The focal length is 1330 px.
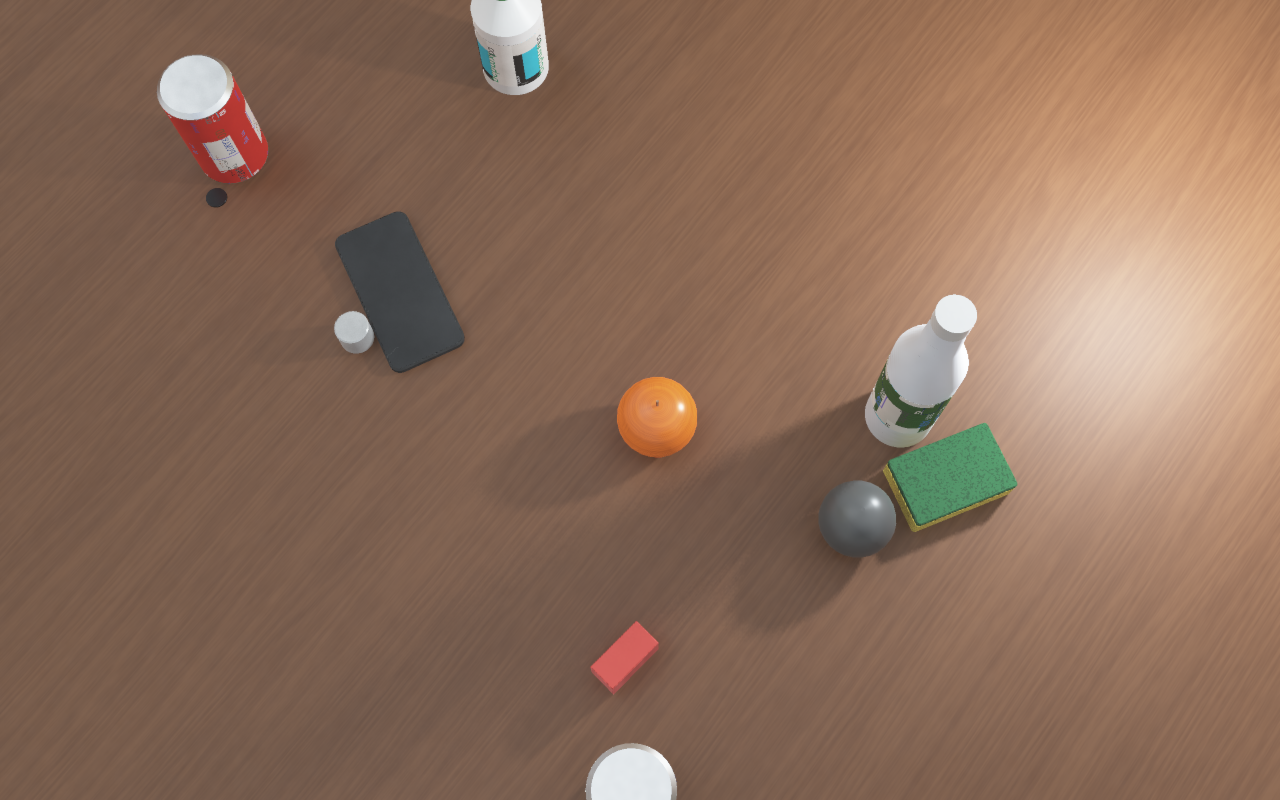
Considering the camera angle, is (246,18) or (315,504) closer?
(315,504)

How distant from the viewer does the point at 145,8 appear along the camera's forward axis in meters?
1.318

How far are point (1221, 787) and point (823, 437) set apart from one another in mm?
427

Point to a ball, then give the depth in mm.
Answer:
(857, 519), 1079 mm

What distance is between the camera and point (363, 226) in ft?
4.033

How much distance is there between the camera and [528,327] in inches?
47.41

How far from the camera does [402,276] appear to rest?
3.978ft

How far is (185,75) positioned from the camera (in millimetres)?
1151

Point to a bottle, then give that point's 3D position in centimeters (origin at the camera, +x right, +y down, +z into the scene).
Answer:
(921, 375), at (21.6, -1.9, 102.1)

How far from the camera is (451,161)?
126.0 centimetres

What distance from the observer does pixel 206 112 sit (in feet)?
3.743

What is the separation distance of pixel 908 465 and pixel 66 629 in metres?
0.724

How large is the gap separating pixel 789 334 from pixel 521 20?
1.215 ft

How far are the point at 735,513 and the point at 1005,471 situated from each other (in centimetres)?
23.2

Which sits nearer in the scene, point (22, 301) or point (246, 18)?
point (22, 301)

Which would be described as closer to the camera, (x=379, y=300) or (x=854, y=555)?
(x=854, y=555)

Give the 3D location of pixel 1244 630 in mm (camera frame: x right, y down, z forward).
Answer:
(506, 193, 1111)

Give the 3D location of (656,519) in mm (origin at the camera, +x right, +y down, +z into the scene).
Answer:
(14, 103, 1145)

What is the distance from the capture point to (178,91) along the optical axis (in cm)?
114.6
